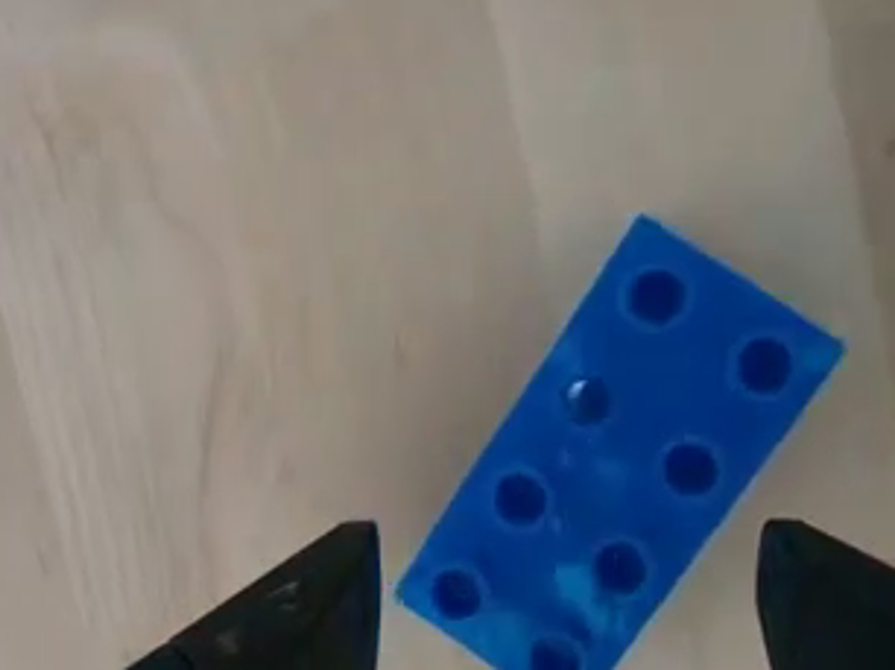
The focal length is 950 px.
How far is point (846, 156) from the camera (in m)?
0.130
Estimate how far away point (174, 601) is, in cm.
15.7
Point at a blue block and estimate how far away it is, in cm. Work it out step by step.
Position in the image: (680, 378)
Endpoints: (487, 659), (745, 279)
Span in the image = sqrt((745 - 487)**2 + (659 - 279)**2) = 459 px
True span ~ 5.9 cm
Distance = focal length * true span / span in the image = 950 * 5.9 / 459 = 12.2 cm
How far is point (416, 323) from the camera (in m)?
0.144
